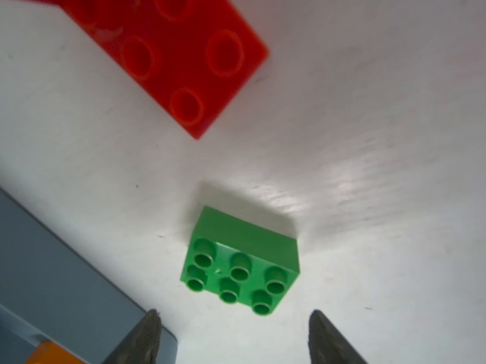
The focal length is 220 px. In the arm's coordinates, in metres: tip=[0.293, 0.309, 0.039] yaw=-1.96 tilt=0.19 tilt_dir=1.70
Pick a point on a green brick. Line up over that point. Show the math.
Green brick: pixel (241, 260)
Going straight down, the gripper lands at: (236, 298)
Error right in the image ~ 0.001 m
Error up in the image ~ 0.023 m
Image right, in the arm's axes = (cos(yaw), sin(yaw)) = (cos(-1.96), sin(-1.96)) = (-0.379, -0.925)
Image up, in the arm's axes = (-sin(yaw), cos(yaw)) = (0.925, -0.379)
Move = error right * image right + error up * image up = 0.001 * (-0.379, -0.925) + 0.023 * (0.925, -0.379) = (0.021, -0.010) m
Goal = tip + move = (0.293, 0.309) + (0.021, -0.010) = (0.314, 0.299) m
Length of the move = sqrt(0.021**2 + (-0.010)**2) = 0.023 m
Lined up to begin with (within 0.02 m)? 0.023 >= 0.02, so no
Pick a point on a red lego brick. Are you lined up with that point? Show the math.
Red lego brick: pixel (186, 45)
Going straight down, the gripper lands at: (236, 298)
Error right in the image ~ -0.015 m
Error up in the image ~ 0.093 m
Image right, in the arm's axes = (cos(yaw), sin(yaw)) = (cos(-1.96), sin(-1.96)) = (-0.379, -0.925)
Image up, in the arm's axes = (-sin(yaw), cos(yaw)) = (0.925, -0.379)
Move = error right * image right + error up * image up = -0.015 * (-0.379, -0.925) + 0.093 * (0.925, -0.379) = (0.092, -0.021) m
Goal = tip + move = (0.293, 0.309) + (0.092, -0.021) = (0.385, 0.288) m
Length of the move = sqrt(0.092**2 + (-0.021)**2) = 0.094 m
Lined up (within 0.02 m)? 0.094 >= 0.02, so no
